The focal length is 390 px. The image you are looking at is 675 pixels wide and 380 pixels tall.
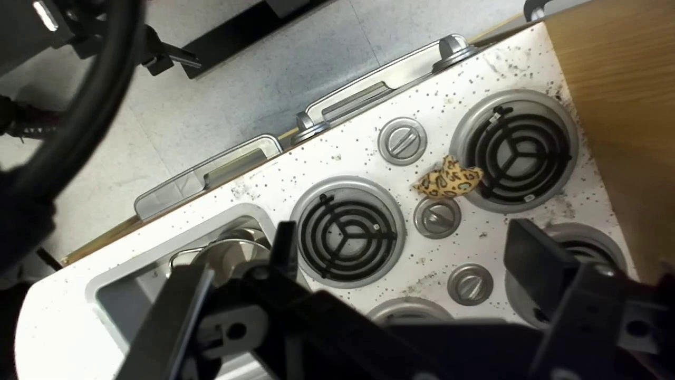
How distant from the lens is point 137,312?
531 millimetres

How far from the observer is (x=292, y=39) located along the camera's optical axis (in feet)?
3.02

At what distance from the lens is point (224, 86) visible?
3.118 ft

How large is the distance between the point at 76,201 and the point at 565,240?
1.11 m

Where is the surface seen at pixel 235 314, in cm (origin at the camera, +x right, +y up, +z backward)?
(-2.7, -3.2, -10.2)

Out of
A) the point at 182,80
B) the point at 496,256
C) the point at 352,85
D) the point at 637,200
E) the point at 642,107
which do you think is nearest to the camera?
the point at 642,107

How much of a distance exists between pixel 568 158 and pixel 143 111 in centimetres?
93.7

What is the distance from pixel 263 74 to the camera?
93.9 centimetres

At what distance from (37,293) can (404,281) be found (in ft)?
1.48

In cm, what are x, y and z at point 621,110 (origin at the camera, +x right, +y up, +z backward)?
(24.4, 7.0, -33.3)

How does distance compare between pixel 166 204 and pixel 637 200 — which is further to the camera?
pixel 166 204

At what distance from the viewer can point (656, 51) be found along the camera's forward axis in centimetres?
27.6

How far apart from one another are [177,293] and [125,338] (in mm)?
491

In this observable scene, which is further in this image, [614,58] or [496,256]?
[496,256]

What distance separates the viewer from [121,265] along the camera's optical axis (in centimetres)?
46.8

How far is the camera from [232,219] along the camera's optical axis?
45.0 centimetres

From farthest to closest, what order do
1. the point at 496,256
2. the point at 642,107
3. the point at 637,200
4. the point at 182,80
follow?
1. the point at 182,80
2. the point at 496,256
3. the point at 637,200
4. the point at 642,107

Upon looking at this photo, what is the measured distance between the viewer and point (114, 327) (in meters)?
0.49

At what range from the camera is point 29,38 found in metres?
0.40

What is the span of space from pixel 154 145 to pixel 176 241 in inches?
24.49

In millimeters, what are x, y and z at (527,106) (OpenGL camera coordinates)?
(195, 87, -396)

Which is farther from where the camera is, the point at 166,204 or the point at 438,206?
the point at 166,204

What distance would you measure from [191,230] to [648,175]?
0.46 m
